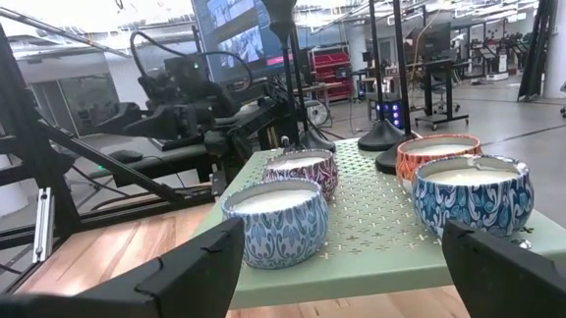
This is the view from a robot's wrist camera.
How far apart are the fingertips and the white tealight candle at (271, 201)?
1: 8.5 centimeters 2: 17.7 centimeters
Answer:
1
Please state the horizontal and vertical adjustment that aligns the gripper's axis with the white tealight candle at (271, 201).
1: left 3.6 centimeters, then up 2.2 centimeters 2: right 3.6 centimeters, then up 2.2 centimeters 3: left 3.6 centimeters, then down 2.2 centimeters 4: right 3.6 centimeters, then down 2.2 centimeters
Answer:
3
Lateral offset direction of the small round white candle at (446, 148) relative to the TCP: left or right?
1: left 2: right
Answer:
2
